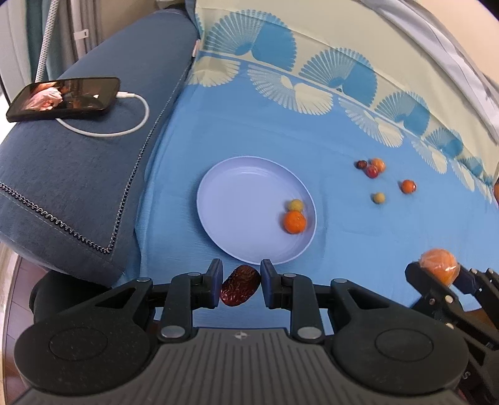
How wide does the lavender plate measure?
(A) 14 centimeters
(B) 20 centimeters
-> B
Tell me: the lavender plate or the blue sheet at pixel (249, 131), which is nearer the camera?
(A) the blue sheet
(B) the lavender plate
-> B
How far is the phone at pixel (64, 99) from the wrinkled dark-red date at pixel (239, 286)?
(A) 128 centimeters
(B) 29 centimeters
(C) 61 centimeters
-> B
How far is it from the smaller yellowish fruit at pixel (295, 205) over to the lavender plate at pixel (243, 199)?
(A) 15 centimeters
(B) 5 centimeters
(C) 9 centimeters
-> C
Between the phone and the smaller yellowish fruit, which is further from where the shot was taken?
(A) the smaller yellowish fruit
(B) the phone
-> A
